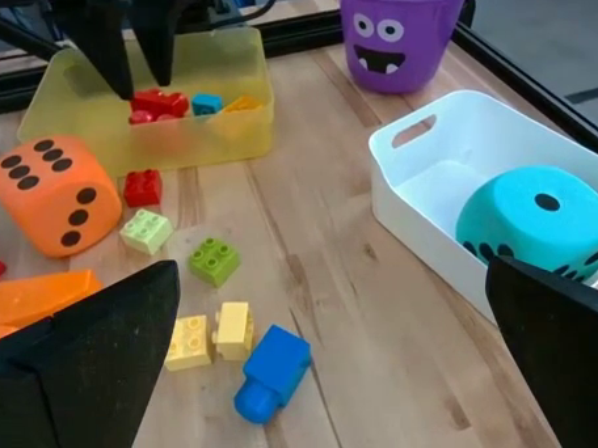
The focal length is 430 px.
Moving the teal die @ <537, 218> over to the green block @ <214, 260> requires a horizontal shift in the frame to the left.
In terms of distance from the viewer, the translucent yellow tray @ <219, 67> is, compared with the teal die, farther.
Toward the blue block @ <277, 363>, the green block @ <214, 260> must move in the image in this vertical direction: down.
